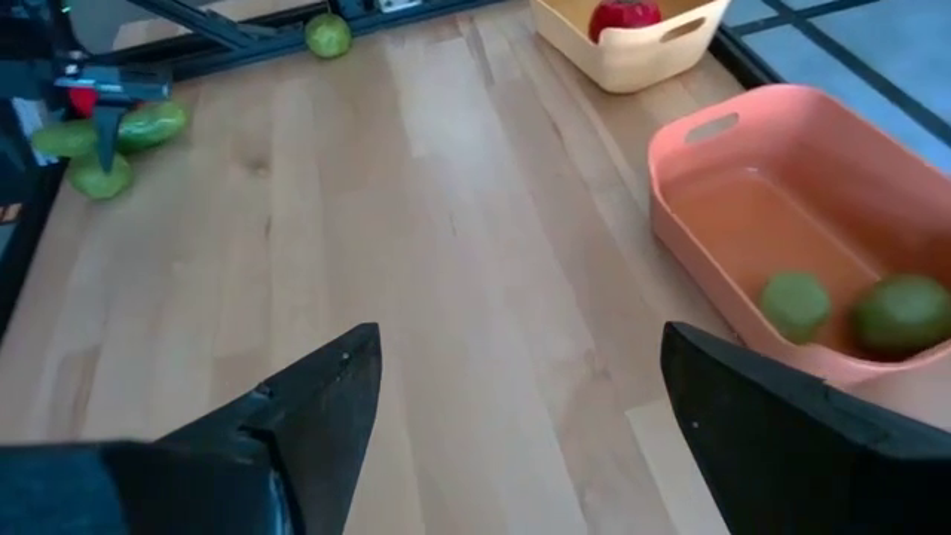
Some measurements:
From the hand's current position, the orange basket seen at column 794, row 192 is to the right.
